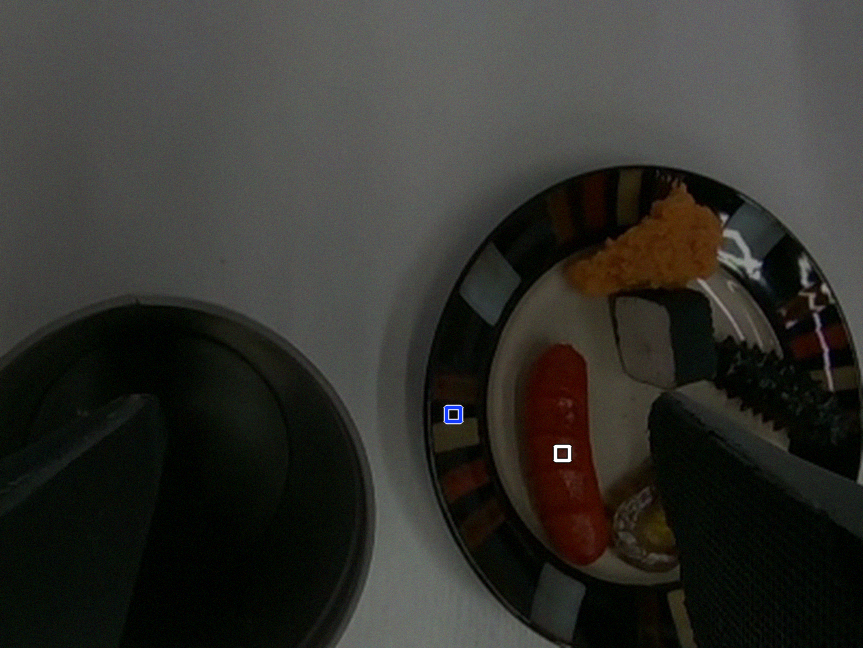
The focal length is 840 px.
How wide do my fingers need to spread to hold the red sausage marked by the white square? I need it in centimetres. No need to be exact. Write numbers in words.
three centimetres
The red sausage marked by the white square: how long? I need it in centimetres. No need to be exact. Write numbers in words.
nine centimetres
